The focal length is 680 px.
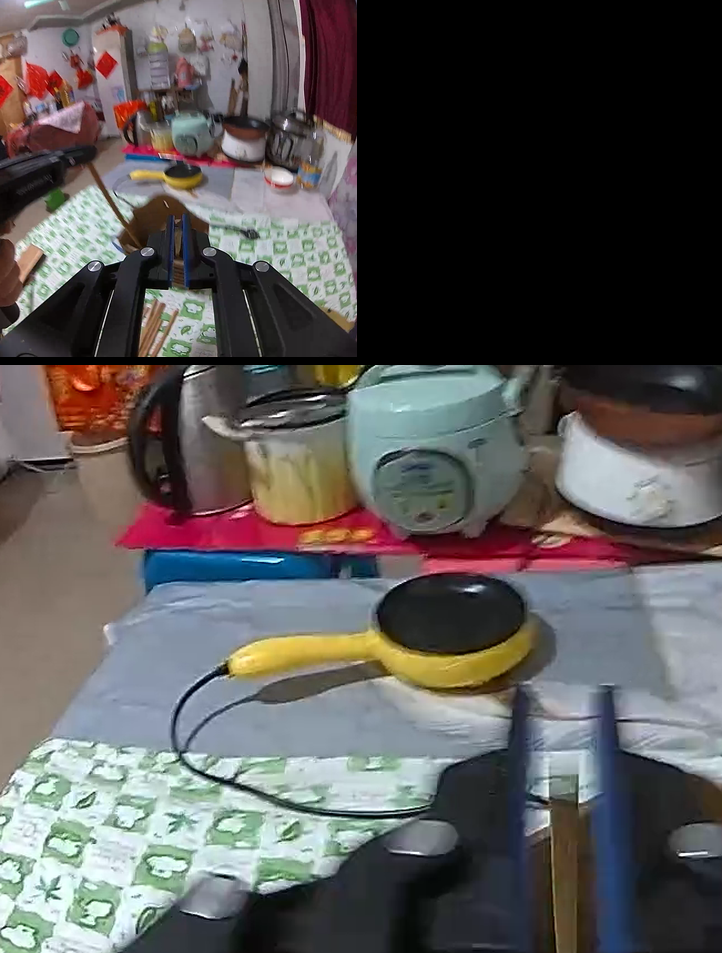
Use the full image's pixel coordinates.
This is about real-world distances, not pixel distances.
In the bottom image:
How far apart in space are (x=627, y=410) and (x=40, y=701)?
1276mm

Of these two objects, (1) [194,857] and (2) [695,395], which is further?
(2) [695,395]

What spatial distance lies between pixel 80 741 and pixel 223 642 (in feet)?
0.635

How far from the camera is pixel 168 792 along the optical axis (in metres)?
0.536

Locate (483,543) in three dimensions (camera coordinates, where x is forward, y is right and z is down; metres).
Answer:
(0.819, 0.150, -0.141)

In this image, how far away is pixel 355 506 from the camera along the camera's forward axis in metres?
0.909

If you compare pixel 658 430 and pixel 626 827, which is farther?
pixel 658 430

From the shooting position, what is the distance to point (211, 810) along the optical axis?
51.5cm

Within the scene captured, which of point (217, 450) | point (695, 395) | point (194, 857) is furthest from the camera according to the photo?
point (217, 450)

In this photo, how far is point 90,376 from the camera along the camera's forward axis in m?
1.683

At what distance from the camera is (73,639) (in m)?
1.514

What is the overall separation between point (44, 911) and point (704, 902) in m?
0.489

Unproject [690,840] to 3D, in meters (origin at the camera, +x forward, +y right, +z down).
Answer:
(0.076, 0.039, 0.024)

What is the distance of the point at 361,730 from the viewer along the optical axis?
577 millimetres

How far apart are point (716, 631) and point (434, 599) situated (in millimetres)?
287

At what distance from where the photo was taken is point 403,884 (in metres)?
0.080

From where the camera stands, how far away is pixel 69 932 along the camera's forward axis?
1.391 feet
